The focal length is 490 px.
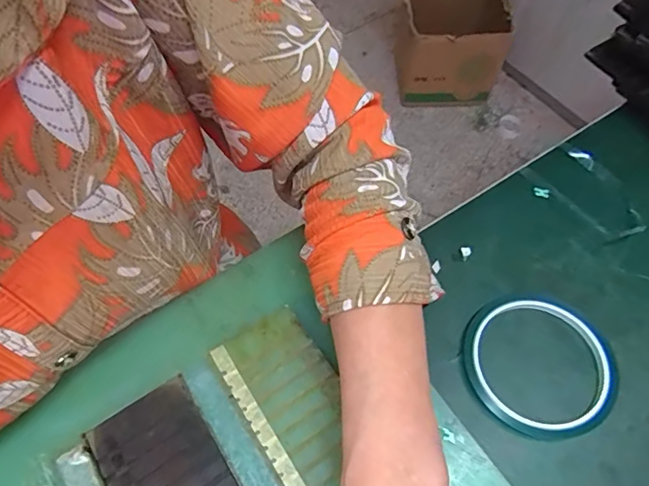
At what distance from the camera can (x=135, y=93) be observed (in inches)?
9.41

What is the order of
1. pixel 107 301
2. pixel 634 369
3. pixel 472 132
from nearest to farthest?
pixel 107 301 → pixel 634 369 → pixel 472 132

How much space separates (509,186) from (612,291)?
0.105 metres

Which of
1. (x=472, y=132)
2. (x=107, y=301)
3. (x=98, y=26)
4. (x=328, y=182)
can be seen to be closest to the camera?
(x=98, y=26)

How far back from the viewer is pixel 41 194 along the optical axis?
21.0cm

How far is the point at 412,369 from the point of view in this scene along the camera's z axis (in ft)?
0.829

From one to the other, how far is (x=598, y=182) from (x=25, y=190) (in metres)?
0.384

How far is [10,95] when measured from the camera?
18.1cm

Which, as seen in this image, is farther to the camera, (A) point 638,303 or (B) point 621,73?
(B) point 621,73

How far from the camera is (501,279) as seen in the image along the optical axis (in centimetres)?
35.1

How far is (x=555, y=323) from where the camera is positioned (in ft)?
1.102

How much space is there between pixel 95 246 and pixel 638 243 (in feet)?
1.165

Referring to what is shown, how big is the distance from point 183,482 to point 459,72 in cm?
124.0

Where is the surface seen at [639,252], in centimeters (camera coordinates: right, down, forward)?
(22.0, 0.7, 35.8)

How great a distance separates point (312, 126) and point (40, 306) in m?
0.170

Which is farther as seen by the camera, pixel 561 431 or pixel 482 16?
pixel 482 16

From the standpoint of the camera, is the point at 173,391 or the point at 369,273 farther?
the point at 173,391

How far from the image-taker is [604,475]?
0.291 m

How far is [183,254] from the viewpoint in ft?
0.941

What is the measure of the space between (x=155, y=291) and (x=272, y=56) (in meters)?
0.146

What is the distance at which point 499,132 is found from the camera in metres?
1.343

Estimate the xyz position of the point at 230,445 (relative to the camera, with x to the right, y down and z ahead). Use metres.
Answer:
(-0.057, 0.124, 0.293)

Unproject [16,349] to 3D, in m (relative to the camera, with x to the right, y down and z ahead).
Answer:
(-0.158, 0.054, 0.241)
